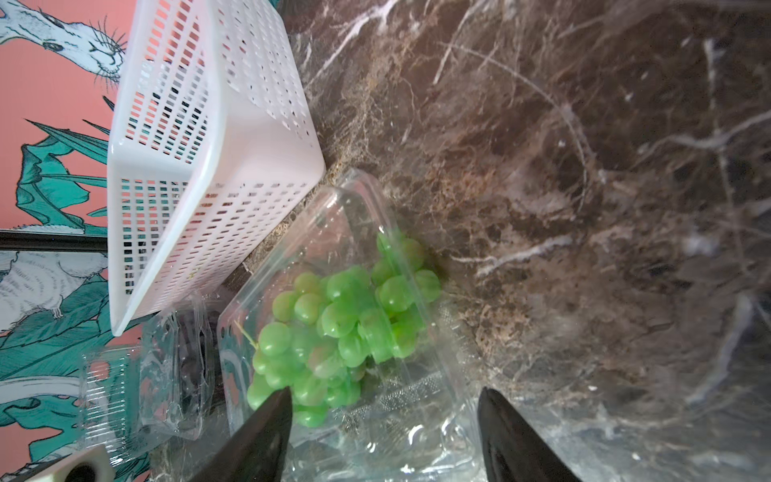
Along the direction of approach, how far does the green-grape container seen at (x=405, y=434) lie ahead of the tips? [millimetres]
48 millimetres
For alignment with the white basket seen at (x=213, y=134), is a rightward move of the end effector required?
no
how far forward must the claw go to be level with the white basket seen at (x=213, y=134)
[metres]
0.082 metres
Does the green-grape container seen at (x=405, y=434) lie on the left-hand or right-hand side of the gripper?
right
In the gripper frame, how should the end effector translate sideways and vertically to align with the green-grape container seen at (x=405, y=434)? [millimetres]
15 millimetres to the right, 97 millimetres down
